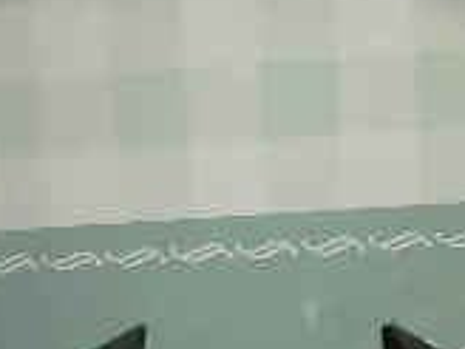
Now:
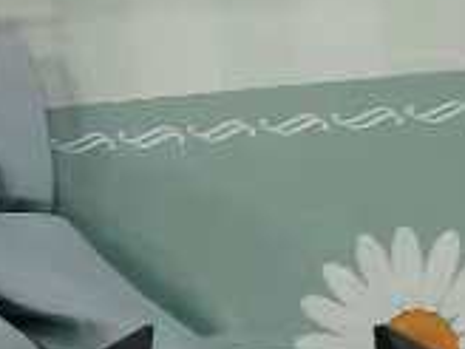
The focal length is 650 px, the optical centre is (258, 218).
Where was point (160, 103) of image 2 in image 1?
[208, 218]
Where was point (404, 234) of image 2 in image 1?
hidden
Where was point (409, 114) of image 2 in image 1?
[438, 239]
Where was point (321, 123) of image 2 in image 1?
[357, 242]
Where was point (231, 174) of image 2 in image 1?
[272, 286]
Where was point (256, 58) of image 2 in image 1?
[299, 181]
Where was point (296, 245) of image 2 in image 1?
out of view
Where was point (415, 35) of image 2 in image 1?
[443, 167]
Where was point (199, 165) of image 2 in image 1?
[243, 277]
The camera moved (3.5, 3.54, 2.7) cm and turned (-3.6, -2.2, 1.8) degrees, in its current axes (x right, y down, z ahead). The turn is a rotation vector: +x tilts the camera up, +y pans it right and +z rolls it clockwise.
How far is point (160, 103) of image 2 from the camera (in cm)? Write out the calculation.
Match in image 1: (208, 218)
Lens distortion: small
Without the rotation = (208, 218) rotated by (3.6, 2.2, -1.8) degrees = (232, 178)
Disparity in y = 178 − 103 = 75 px
Pixels from centre = 178 − 218 = -40 px
Depth = (focal length × move down − pixels from centre × move ahead) ÷ disparity = (650 × 3.54 − (-40) × 2.7) ÷ 75 = (2301 − (-108)) ÷ 75 = 2409 ÷ 75 = 32.1 cm
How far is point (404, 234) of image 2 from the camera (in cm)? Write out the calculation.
Match in image 1: hidden, so can't triangulate
Depth ≈ 31.6 cm
